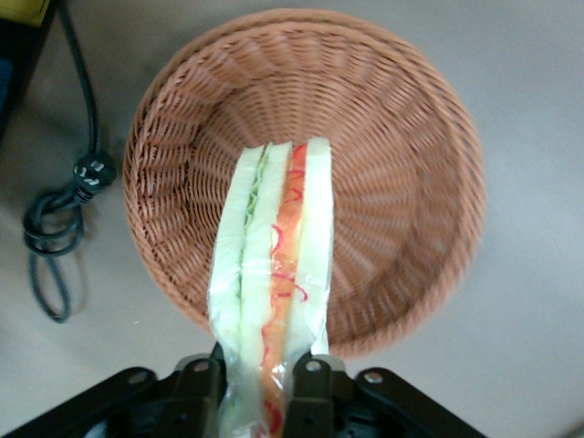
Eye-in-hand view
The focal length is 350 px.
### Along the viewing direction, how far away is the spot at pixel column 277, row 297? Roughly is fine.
Around 13 centimetres.

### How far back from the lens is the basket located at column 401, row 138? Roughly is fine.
I'd estimate 29 centimetres.

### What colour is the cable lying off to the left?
The cable is black.

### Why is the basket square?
It isn't square; the basket is round.

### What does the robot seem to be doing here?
It seems to be moving a wrapped sandwich into or out of a basket.

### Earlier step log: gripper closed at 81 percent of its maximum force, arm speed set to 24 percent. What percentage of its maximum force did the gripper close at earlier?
It closed at 81 percent of its maximum force.

